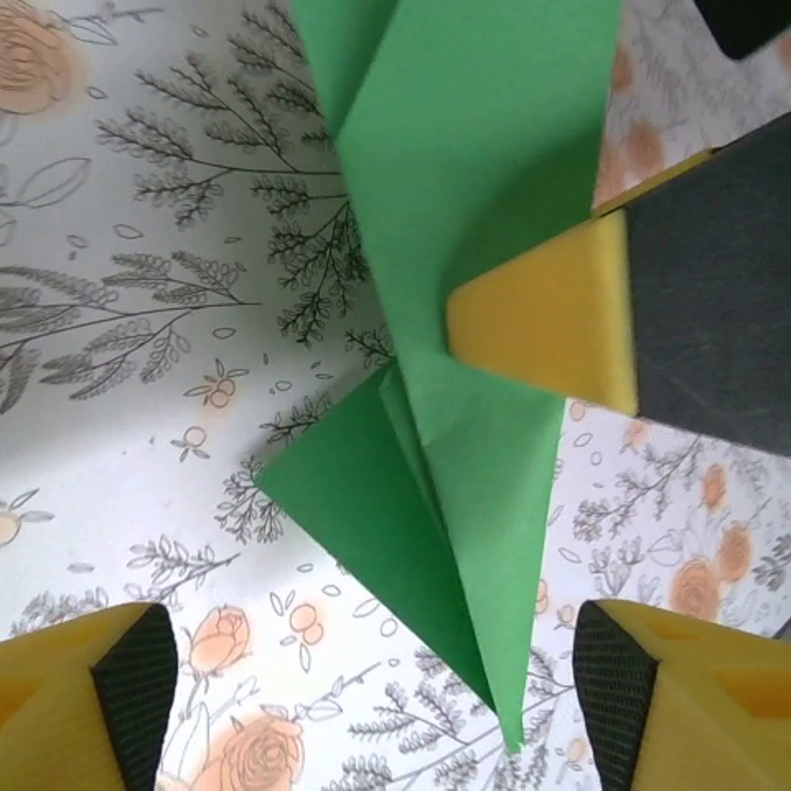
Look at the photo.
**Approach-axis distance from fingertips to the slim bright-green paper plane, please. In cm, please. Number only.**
6.7

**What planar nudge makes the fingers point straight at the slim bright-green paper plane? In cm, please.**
right 1.8 / up 6.8

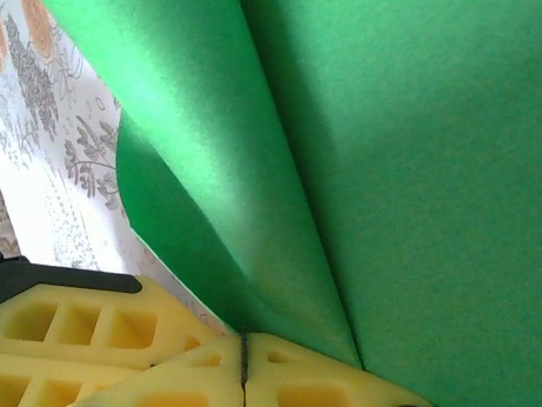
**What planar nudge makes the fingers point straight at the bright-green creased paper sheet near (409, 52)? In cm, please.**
right 1.7 / up 6.4

